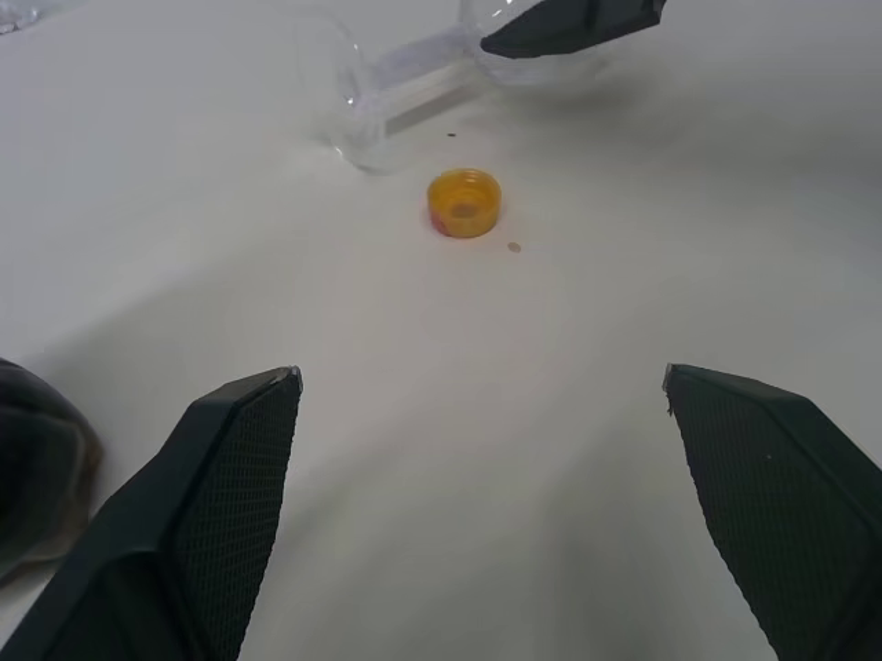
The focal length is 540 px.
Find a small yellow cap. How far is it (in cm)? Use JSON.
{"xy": [463, 196], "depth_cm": 22.2}
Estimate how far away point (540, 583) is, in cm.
12.5
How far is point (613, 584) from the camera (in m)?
0.12
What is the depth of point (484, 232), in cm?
21.5
